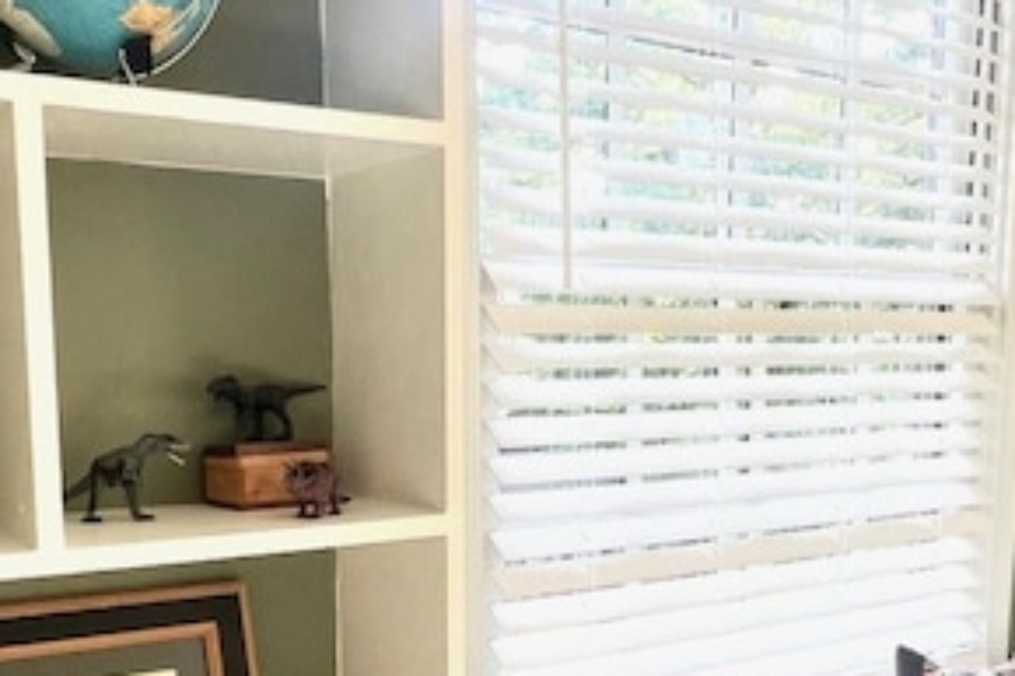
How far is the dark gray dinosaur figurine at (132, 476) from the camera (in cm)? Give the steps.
Edge pixels: (65, 504), (189, 449)
Physical size ≈ 13.3 cm
Size in pixels = √((189 - 65)² + (504 - 449)²) = 136 px
Focal length ≈ 1220 px
Distance = focal length × physical size / size in pixels = 1220 × 13.3 / 136 = 119.3 cm
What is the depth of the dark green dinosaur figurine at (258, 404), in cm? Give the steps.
Edge pixels: (207, 383), (326, 393)
Physical size ≈ 12.8 cm
Size in pixels = √((326 - 207)² + (393 - 383)²) = 119 px
Distance = focal length × physical size / size in pixels = 1220 × 12.8 / 119 = 131.2 cm
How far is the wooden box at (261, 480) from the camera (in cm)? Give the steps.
Edge pixels: (200, 480), (339, 481)
Physical size ≈ 14.3 cm
Size in pixels = √((339 - 200)² + (481 - 480)²) = 139 px
Distance = focal length × physical size / size in pixels = 1220 × 14.3 / 139 = 125.5 cm
